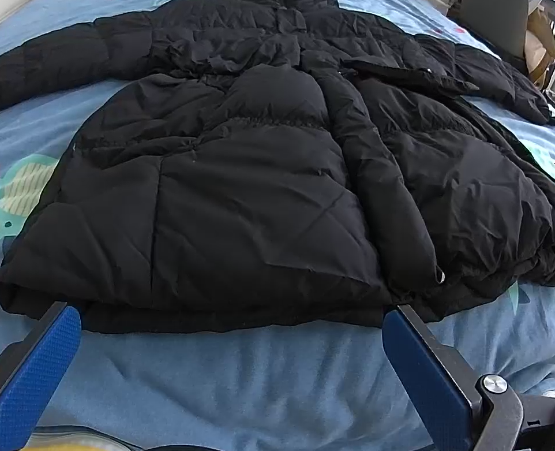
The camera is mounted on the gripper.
1. Give me the depth of the bed at <224, 386>. [cm] Tell me briefly.
Roughly 23.8 centimetres.
2. distance from camera to the long black puffer coat at <254, 155> (cm)? Tell me briefly.
Somewhere near 29.1 centimetres.
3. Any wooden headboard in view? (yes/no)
no
4. depth of the point at <55, 338>
[cm] Tell me briefly.
About 8.5 centimetres from the camera.
